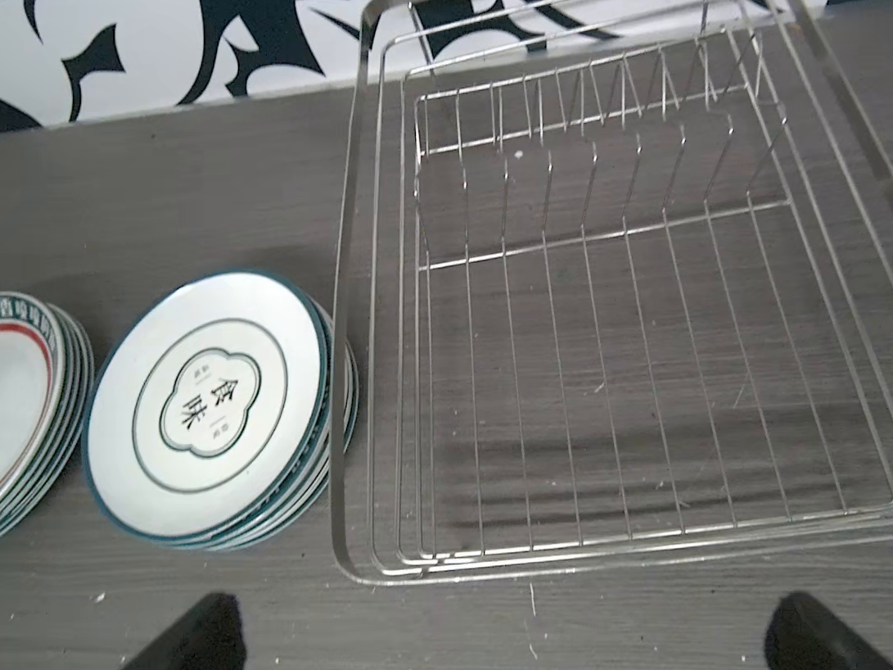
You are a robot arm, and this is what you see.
Q: Operator check: the dish rack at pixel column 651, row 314 left or right of TCP?
A: Right
Q: How far ahead, along the approach direction, is the dish rack from the gripper fingers? Report lengths in inches. A rough figure will do. Spell it out.
A: Twelve inches
